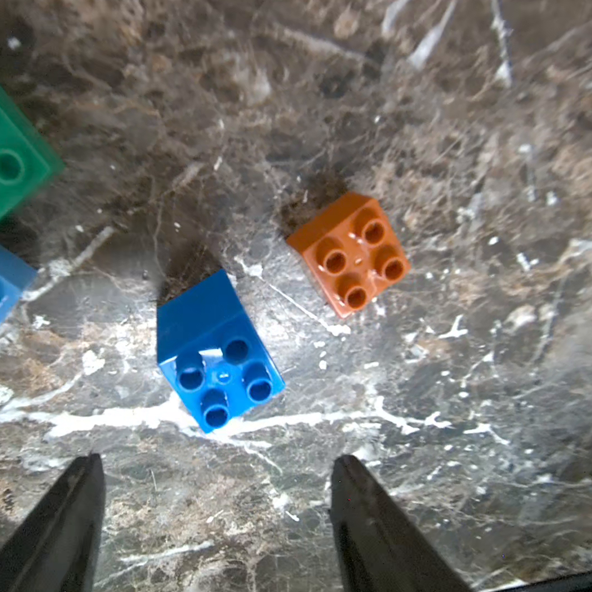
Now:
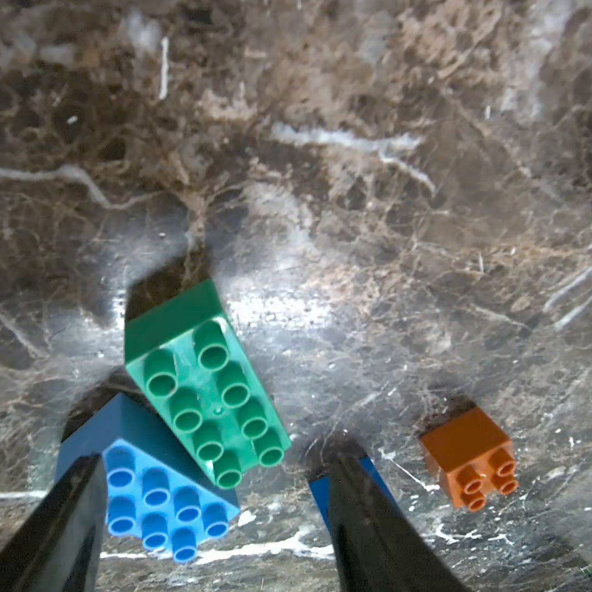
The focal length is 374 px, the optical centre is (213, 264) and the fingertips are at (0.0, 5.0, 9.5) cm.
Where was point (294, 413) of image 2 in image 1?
[97, 194]
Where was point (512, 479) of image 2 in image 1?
[394, 259]
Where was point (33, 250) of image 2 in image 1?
out of view
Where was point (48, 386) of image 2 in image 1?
out of view
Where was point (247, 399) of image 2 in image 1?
out of view
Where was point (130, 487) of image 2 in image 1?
out of view
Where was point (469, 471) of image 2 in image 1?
[328, 243]
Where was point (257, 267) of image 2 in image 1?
out of view
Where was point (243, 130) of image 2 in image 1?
out of view
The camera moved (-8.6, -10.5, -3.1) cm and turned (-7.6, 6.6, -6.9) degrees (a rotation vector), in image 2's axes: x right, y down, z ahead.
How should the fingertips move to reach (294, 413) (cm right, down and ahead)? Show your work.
Same point in image 1: (97, 194)
Lens distortion: small
Corrected for the turn = (97, 194) rotated by (7.6, -6.6, 6.9) degrees = (56, 119)
Parallax in y = 119 - 413 = -294 px
Pixels from centre = 119 - 264 = -145 px
Depth = (focal length * move down - pixels from centre * move ahead) / parallax = (374 * (-10.5) - (-145) * (-3.1)) / (-294) = (-3927 - 449.5) / (-294) = -4376.5 / (-294) = 14.9 cm
Right of the camera ~ 3.2 cm
Down from the camera ~ 5.6 cm
Offset = (right, down, depth) - fingertips = (3.2, 5.6, 14.9) - (0.0, 5.0, 9.5) = (3.2, 0.6, 5.4) cm
Would closing now pinch that exact spot? no
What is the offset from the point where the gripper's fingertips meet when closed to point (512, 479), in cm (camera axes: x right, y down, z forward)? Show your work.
Same point in image 1: (394, 259)
Lens distortion: small
Corrected for the turn = (394, 259) rotated by (7.6, -6.6, 6.9) degrees = (347, 229)
Parallax in y = 229 - 479 = -250 px
Pixels from centre = 229 - 264 = -35 px
Depth = (focal length * move down - pixels from centre * move ahead) / parallax = (374 * (-10.5) - (-35) * (-3.1)) / (-250) = (-3927 - 108.5) / (-250) = -4035.5 / (-250) = 16.1 cm
Right of the camera ~ 12.9 cm
Down from the camera ~ 8.6 cm
Offset = (right, down, depth) - fingertips = (12.9, 8.6, 16.1) - (0.0, 5.0, 9.5) = (12.9, 3.6, 6.6) cm
Would closing now pinch that exact spot? no
